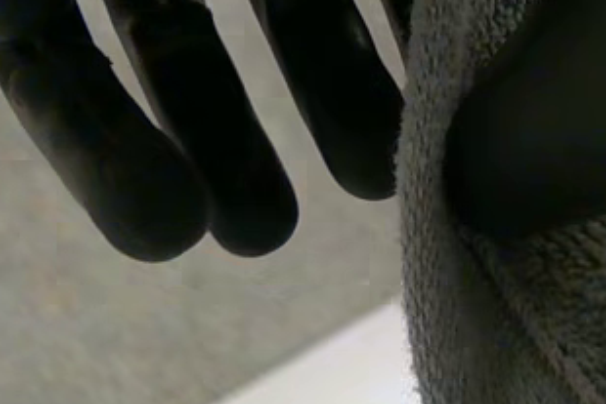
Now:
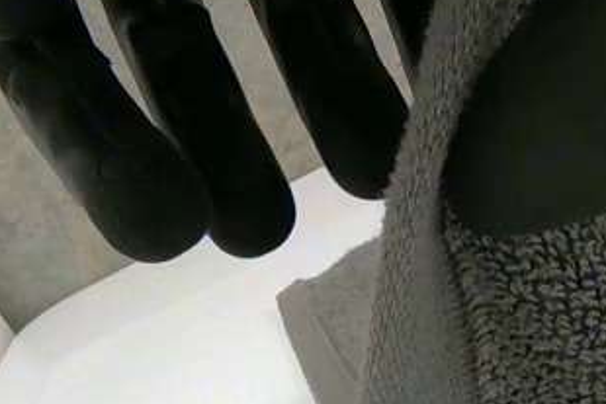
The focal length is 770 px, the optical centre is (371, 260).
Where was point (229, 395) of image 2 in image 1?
out of view
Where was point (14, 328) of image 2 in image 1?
out of view
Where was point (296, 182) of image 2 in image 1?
out of view
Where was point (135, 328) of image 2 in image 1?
out of view
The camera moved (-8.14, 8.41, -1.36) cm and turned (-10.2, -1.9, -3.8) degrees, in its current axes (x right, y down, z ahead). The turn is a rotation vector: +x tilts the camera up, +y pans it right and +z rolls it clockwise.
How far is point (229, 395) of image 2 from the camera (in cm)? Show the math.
Match in image 1: out of view, so can't triangulate
Estimated depth ≈ 36.9 cm
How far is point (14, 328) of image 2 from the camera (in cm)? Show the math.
Match in image 1: out of view, so can't triangulate
Estimated depth ≈ 67.3 cm
